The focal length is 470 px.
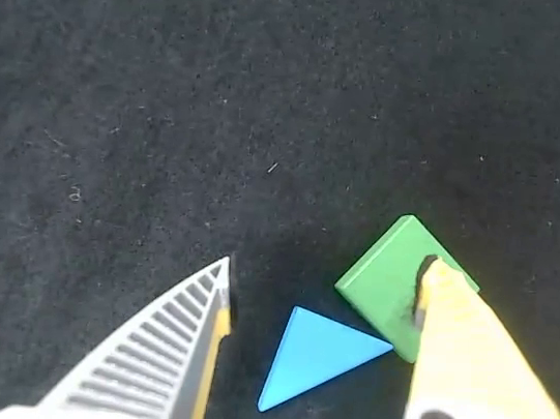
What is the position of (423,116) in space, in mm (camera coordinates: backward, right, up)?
(-168, 51, 33)

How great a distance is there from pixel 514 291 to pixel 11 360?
6.64 inches

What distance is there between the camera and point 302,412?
157 millimetres

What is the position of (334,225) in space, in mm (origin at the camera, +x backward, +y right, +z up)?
(-161, 19, -5)

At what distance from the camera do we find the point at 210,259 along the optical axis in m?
0.154

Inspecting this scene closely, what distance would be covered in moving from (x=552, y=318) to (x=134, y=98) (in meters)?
0.164

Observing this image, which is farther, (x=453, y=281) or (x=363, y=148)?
(x=363, y=148)

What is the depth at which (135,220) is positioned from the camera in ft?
0.493

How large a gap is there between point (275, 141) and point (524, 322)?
109mm

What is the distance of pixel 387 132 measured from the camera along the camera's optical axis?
165 mm

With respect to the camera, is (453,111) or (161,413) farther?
(453,111)

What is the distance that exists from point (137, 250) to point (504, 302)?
0.420 ft

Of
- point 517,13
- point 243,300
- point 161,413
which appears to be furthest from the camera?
point 517,13

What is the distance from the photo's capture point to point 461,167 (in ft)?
0.556

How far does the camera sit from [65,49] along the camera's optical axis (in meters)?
0.148

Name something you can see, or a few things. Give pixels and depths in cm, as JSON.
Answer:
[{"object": "adjacent green square block", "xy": [386, 279], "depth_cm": 15.4}, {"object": "small triangle", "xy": [319, 357], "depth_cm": 15.4}]

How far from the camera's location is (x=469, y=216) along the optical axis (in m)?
0.169

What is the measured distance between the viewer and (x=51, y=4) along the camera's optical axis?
14.8 centimetres
